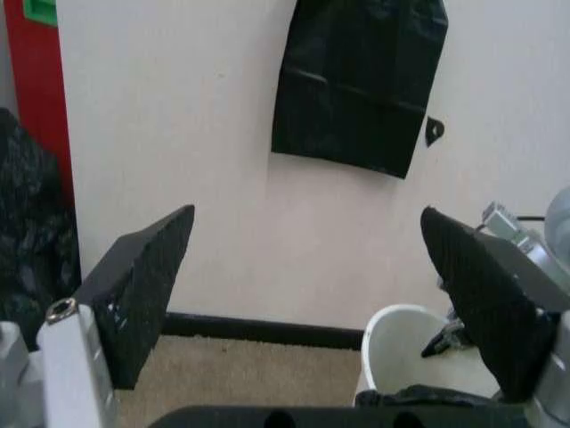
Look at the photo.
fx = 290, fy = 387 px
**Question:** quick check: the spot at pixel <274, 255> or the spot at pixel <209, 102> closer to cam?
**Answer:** The spot at pixel <209, 102>.

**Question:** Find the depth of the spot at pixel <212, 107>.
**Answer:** About 56.8 centimeters.

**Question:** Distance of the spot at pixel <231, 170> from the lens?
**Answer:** About 61.9 centimeters.

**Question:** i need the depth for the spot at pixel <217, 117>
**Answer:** About 57.6 centimeters.

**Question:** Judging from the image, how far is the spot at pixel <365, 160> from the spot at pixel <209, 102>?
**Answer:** About 33.7 centimeters.

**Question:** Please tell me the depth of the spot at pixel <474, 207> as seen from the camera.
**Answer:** About 73.5 centimeters.

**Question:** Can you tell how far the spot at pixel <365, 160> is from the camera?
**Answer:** About 62.7 centimeters.

